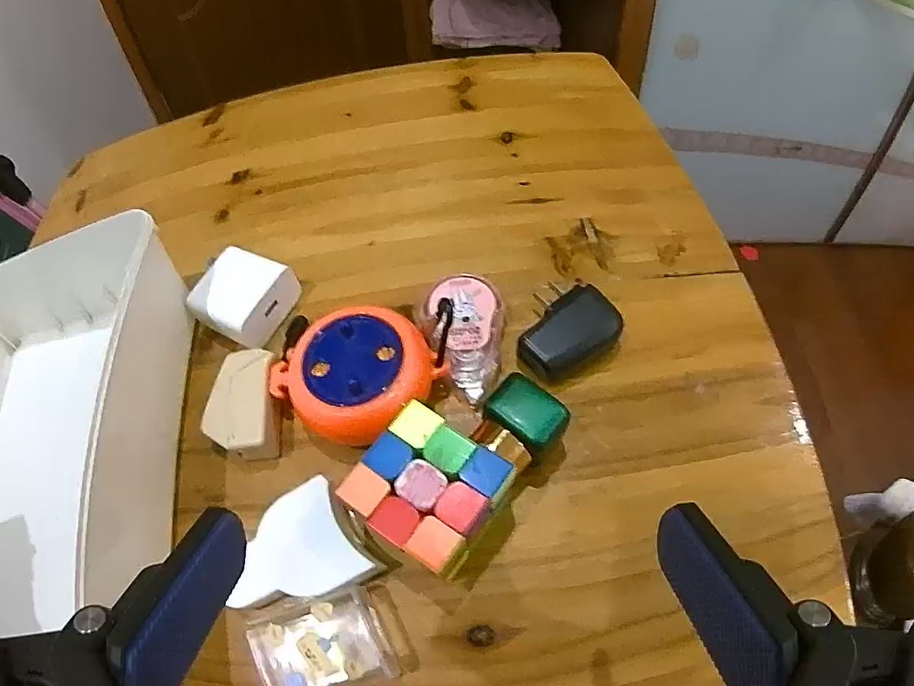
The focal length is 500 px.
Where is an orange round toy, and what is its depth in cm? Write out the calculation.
Position in the image: (363, 362)
Edges: (306, 425), (408, 319)
Size in pixels = √((408 - 306)² + (425 - 319)²) = 147 px
True size ≈ 7.5 cm
Distance = focal length × true size / size in pixels = 500 × 7.5 / 147 = 25.5 cm
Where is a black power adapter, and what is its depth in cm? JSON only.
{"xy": [582, 326], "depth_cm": 26.1}
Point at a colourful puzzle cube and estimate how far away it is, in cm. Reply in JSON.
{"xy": [448, 449], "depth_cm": 20.1}
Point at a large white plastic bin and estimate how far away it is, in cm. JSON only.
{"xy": [46, 421], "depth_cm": 28.1}
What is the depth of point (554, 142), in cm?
37.4
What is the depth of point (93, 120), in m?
0.94
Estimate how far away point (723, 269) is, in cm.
30.3
